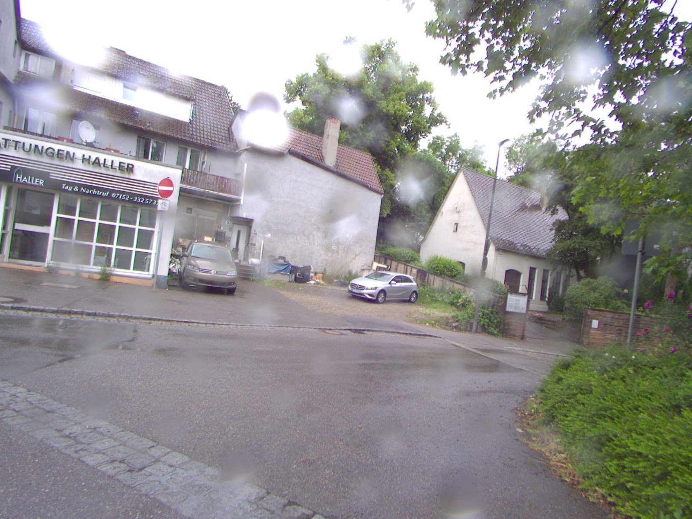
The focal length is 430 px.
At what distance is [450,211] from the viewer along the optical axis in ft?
114

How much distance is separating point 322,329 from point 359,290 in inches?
315

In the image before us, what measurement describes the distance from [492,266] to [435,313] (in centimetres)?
1271

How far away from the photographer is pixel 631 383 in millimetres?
4170

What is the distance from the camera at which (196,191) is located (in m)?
23.9

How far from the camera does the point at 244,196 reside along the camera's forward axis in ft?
82.1

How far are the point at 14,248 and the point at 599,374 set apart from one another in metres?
17.1

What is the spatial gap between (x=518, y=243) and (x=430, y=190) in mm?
30511

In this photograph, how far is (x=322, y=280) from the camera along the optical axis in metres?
26.8

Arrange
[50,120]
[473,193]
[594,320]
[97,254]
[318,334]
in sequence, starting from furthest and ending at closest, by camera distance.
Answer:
[473,193] > [50,120] > [594,320] > [97,254] > [318,334]

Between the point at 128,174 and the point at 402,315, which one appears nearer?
the point at 128,174

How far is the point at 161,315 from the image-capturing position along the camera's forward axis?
366 inches

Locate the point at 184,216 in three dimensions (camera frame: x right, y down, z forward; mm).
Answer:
(-8991, -2286, 24670)

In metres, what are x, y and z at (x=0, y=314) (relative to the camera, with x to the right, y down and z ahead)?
(-5.63, 0.88, 7.36)

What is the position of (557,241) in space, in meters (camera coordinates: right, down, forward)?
(14.98, -1.22, 29.25)

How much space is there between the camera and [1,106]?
1949 centimetres

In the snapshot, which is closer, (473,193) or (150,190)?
(150,190)

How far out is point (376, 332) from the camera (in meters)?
13.2

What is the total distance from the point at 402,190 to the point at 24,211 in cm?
3990

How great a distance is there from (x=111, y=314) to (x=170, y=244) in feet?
20.0

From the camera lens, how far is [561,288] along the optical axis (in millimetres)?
32744

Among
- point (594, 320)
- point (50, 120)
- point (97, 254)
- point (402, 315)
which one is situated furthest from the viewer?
point (50, 120)

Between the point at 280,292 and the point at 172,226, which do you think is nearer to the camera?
the point at 172,226
